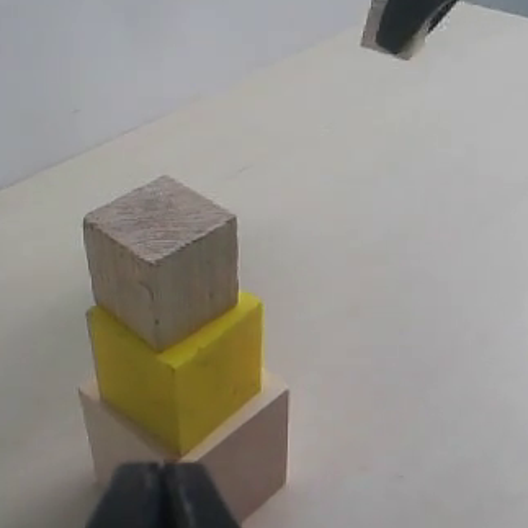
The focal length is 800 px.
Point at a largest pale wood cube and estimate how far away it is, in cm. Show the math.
Position in the image: (161, 242)
Endpoints: (131, 193), (200, 325)
Span in the image = sqrt((200 - 131)^2 + (325 - 193)^2) = 149 px
Physical span: about 6.6 cm
Distance = focal length * physical span / span in the image = 800 * 6.6 / 149 = 35.4 cm
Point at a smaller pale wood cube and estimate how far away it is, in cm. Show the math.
Position in the image: (241, 455)
Endpoints: (92, 453), (287, 445)
Span in the image = sqrt((287 - 92)^2 + (453 - 445)^2) = 195 px
Physical span: about 10.8 cm
Distance = focal length * physical span / span in the image = 800 * 10.8 / 195 = 44.3 cm
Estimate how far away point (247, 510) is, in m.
0.45
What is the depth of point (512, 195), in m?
0.67
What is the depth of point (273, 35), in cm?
89.6
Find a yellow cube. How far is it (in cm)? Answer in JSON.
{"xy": [183, 389], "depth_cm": 35.8}
